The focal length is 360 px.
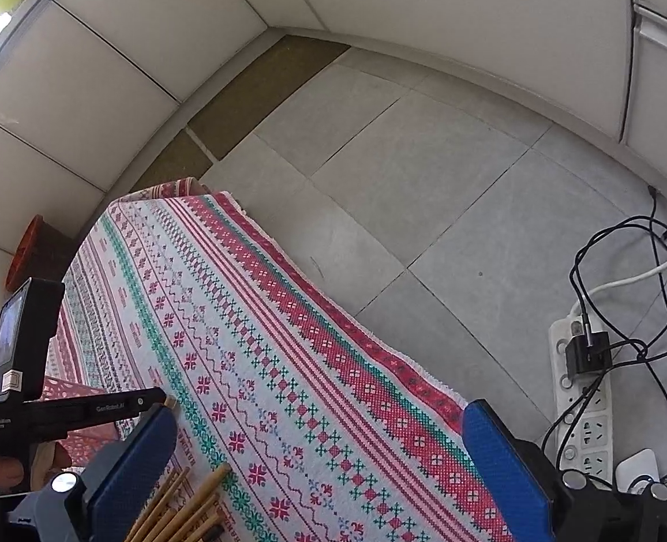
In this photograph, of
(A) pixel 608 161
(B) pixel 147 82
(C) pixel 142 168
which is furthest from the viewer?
(C) pixel 142 168

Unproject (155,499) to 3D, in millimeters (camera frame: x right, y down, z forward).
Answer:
(-152, 191, 229)

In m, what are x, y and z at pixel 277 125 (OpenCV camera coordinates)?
(-0.134, -0.362, 0.825)

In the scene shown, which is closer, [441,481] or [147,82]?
[441,481]

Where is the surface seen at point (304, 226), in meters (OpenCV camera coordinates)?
(-0.052, -0.081, 0.641)

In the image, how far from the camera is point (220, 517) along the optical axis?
198mm

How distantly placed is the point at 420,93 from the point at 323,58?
39.0cm

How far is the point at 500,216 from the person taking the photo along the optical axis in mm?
476

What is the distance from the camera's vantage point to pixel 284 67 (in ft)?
3.151

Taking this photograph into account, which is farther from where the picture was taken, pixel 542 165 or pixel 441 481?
pixel 542 165

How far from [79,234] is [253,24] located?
96.8 cm

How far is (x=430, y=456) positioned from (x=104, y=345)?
1.247ft

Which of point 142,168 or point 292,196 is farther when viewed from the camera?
point 142,168

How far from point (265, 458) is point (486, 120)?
0.614m

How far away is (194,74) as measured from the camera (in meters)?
0.990

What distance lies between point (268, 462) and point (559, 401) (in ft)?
1.063

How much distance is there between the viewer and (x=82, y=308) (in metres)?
0.420

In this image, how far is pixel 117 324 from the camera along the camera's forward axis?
35.5cm

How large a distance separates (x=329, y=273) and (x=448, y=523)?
45.6 cm

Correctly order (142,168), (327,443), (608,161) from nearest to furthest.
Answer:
(327,443), (608,161), (142,168)

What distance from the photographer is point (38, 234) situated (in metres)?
0.773

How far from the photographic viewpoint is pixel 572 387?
0.320 m

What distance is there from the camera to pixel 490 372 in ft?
1.311
